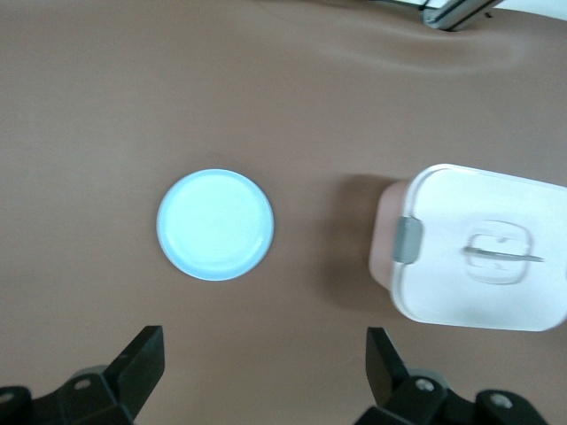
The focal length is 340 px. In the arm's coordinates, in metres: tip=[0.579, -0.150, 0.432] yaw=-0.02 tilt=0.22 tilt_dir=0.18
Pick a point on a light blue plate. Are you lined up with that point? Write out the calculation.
Light blue plate: pixel (215, 216)
Where the gripper would land: (227, 242)
Gap right in the picture: about -0.019 m
Gap up in the picture: about 0.046 m
Picture right, in the arm's axes = (cos(yaw), sin(yaw)) = (cos(-0.02), sin(-0.02)) = (1.000, -0.020)
Picture up, in the arm's axes = (-sin(yaw), cos(yaw)) = (0.020, 1.000)
Move = gap right * picture right + gap up * picture up = -0.019 * (1.000, -0.020) + 0.046 * (0.020, 1.000) = (-0.018, 0.046) m
New position = tip + move = (0.579, -0.150) + (-0.018, 0.046) = (0.561, -0.104) m
Distance to move = sqrt((-0.018)^2 + 0.046^2) = 0.049 m
Lined up (within 0.02 m)? 0.049 >= 0.02, so no
